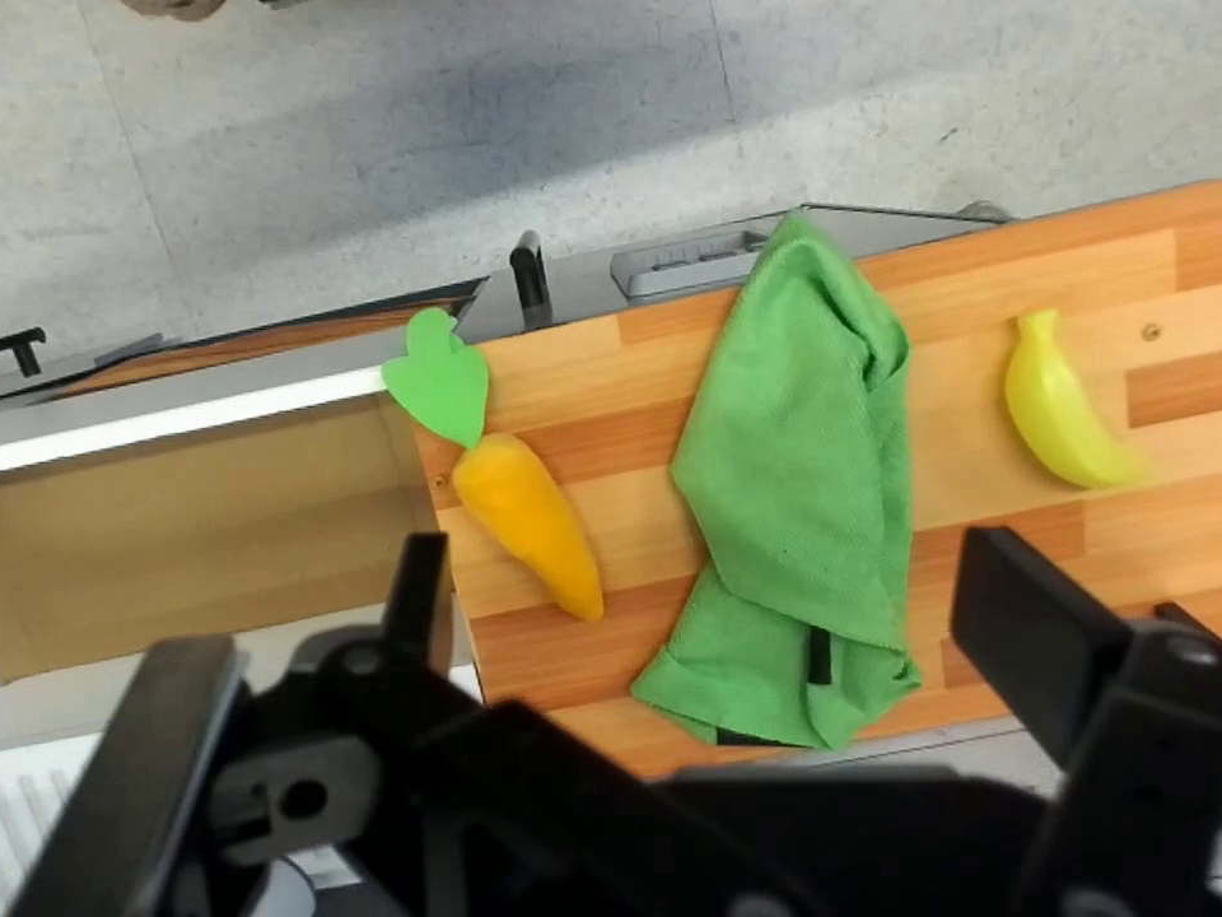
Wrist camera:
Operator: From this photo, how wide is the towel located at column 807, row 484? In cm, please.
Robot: 11.7 centimetres.
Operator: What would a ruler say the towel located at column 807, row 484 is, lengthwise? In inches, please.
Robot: 9.7 inches.
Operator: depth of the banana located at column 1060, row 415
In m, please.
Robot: 0.423 metres.
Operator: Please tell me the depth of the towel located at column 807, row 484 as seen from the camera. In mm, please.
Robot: 444 millimetres.
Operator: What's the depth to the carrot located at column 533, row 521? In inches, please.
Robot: 17.4 inches.
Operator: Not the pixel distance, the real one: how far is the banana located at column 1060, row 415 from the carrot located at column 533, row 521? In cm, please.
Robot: 24.5 centimetres.
